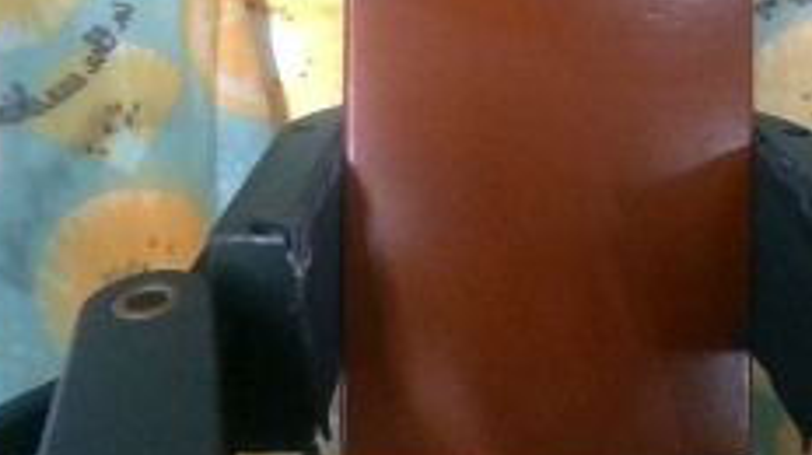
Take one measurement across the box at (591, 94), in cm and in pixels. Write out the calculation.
True size ~ 4.7 cm
Edge pixels: (348, 94), (750, 94)
Size in the image = 750 - 348 = 402 px
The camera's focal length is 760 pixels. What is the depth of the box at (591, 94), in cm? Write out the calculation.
Distance from the camera = focal length * true size / size in the image = 760 * 4.7 / 402 = 8.9 cm
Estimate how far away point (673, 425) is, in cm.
8.7
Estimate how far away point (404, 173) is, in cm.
8.8
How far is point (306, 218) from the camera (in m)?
0.07
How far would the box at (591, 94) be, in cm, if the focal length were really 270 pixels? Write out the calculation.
Distance from the camera = focal length * true size / size in the image = 270 * 4.7 / 402 = 3.2 cm
